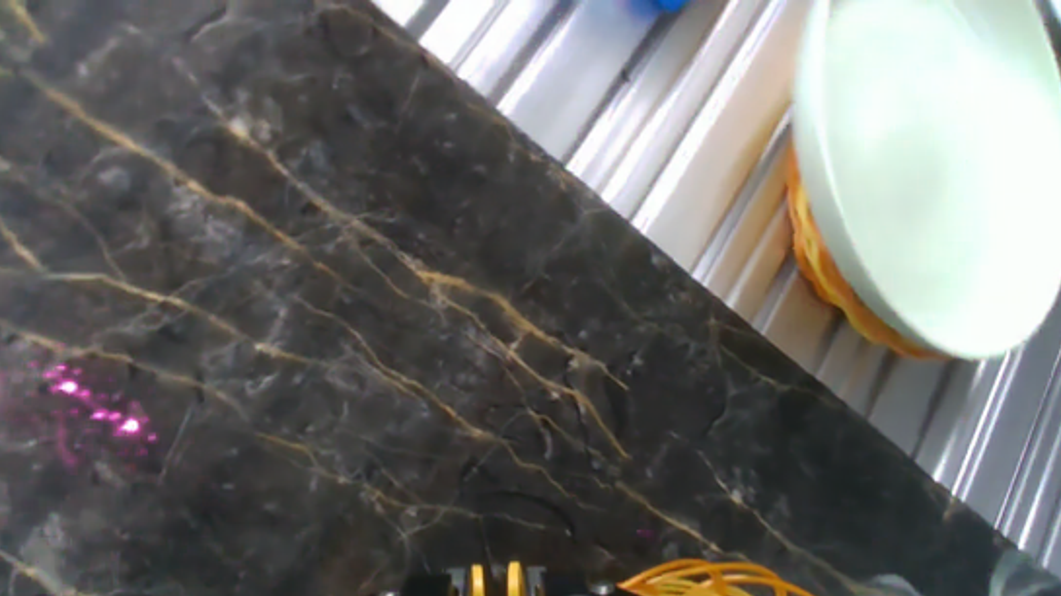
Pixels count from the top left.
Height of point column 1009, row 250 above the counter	4.7 cm.
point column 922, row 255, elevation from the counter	3.5 cm.
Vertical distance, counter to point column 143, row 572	0.0 cm.
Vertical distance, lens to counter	29.7 cm.
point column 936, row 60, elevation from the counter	3.6 cm.
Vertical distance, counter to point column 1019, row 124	4.8 cm.
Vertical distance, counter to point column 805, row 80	7.0 cm.
